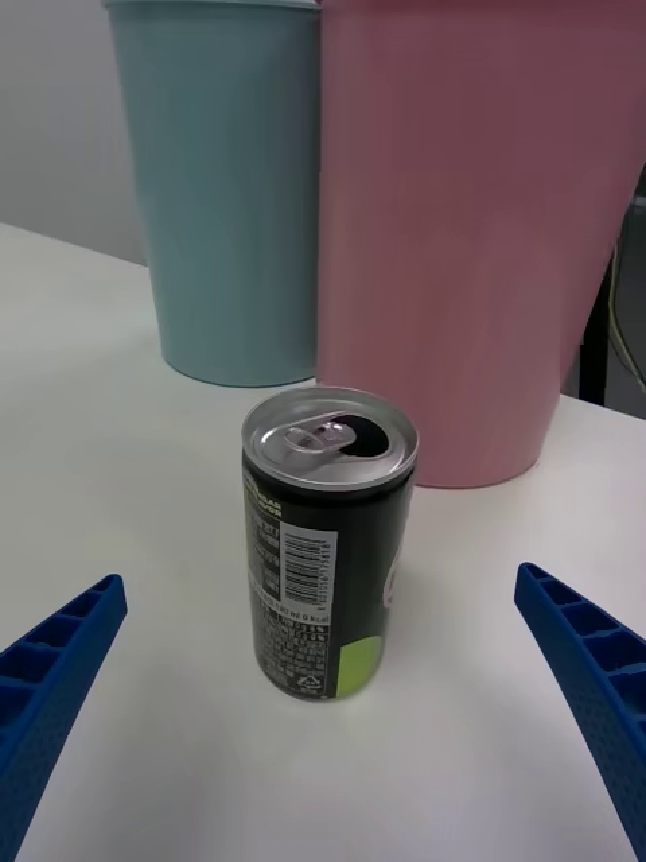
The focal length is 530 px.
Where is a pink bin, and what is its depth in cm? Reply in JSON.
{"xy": [471, 202], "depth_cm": 21.0}
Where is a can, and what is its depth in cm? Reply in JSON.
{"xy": [329, 499], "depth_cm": 13.8}
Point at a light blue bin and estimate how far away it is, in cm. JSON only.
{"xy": [222, 127], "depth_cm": 28.5}
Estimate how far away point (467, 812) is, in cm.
16.4
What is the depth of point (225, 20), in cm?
25.7
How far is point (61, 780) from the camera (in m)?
0.168
